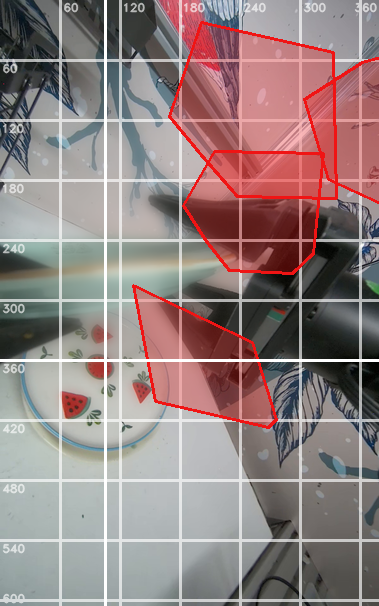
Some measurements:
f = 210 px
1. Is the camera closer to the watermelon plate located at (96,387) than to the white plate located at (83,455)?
No.
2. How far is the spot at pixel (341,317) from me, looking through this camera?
Approx. 0.093 meters.
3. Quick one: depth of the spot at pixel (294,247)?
Approx. 0.090 meters.
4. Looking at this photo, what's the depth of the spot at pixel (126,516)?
Approx. 0.239 meters.
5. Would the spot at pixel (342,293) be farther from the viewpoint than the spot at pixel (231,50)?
No.
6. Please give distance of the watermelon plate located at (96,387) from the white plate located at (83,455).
Approx. 0.080 meters.
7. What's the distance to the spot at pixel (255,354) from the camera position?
Approx. 0.111 meters.
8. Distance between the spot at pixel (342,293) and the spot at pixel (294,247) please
Approx. 0.030 meters.
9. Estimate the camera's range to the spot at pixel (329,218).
Approx. 0.080 meters.
